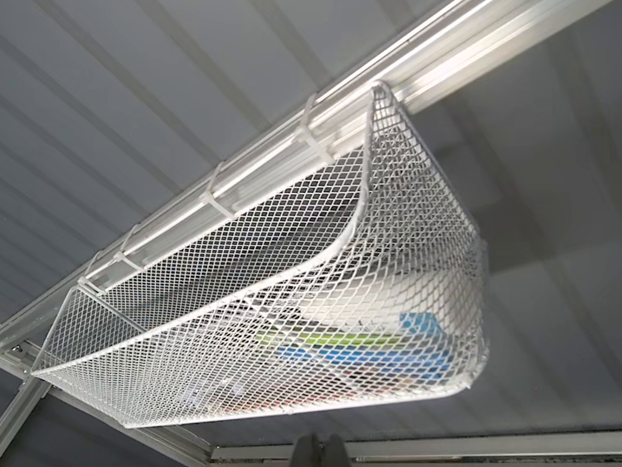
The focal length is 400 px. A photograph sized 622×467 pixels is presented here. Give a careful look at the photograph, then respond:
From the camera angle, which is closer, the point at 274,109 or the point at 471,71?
the point at 471,71

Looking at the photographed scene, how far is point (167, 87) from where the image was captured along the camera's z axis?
27.5cm

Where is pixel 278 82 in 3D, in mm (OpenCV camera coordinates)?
(-20, -88, 251)

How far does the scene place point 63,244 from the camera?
0.465m

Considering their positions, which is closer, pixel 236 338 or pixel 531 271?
pixel 236 338

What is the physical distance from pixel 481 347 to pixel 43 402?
2.732 ft

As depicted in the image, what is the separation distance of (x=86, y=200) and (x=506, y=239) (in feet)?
1.222

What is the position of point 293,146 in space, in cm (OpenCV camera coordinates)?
(-1.1, -5.1, 24.8)

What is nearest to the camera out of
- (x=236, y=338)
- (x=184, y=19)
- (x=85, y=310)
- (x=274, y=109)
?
(x=236, y=338)

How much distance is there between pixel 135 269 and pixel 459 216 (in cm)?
30.6

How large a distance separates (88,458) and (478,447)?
701 mm

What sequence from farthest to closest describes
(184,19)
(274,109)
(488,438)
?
(488,438), (274,109), (184,19)

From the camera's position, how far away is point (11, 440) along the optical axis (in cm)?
68.8

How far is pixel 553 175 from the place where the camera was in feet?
0.816

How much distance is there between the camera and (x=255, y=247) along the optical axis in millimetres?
325

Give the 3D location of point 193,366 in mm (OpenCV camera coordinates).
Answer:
(-75, 80, 263)

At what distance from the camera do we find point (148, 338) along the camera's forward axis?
23.9 centimetres

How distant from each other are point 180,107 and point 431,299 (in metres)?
0.207

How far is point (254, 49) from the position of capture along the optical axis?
23.9 centimetres

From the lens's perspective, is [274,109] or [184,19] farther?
[274,109]

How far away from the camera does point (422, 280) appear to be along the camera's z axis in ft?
0.672

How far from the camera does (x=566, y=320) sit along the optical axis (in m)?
0.340

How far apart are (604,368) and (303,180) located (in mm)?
338
